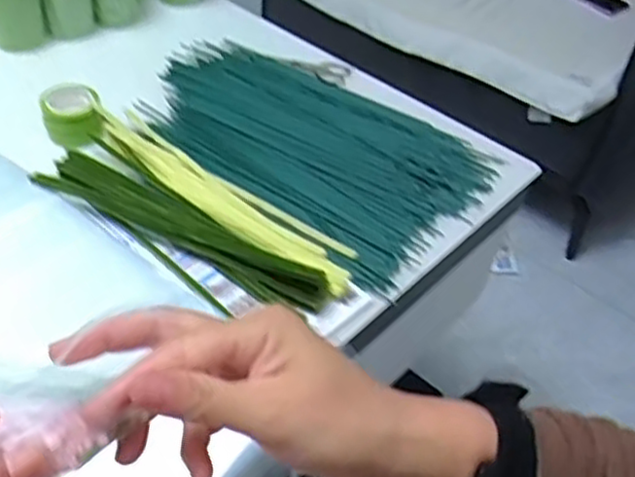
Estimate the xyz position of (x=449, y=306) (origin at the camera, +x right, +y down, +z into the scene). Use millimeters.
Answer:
(241, 123, 1308)

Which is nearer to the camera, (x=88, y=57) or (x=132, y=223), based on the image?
(x=132, y=223)

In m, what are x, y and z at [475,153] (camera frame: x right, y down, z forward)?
(0.179, -0.097, 0.816)

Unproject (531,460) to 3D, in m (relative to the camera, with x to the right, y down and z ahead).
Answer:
(0.088, 0.092, 0.298)

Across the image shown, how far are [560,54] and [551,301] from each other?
0.467 metres

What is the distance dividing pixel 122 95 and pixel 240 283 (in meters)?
0.336

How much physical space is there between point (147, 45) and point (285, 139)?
0.254m

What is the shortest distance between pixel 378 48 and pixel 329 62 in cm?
64.8

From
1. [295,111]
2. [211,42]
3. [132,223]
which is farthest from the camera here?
[211,42]

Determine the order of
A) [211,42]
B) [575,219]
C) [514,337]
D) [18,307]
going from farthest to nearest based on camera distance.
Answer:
[575,219]
[514,337]
[211,42]
[18,307]

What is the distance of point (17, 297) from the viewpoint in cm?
59.7

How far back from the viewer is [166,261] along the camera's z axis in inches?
24.78

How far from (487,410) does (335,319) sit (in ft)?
1.017

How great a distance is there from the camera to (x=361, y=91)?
888 millimetres

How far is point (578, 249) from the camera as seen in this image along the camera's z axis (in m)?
1.547

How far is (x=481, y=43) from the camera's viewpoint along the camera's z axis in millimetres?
1463

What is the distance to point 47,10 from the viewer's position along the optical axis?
877 millimetres

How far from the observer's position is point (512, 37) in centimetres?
142.9

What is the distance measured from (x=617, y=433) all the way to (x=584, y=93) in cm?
110.0

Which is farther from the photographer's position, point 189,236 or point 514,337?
point 514,337

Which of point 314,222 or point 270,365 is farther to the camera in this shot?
point 314,222

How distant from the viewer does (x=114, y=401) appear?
0.251 m

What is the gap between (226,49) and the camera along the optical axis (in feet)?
3.045
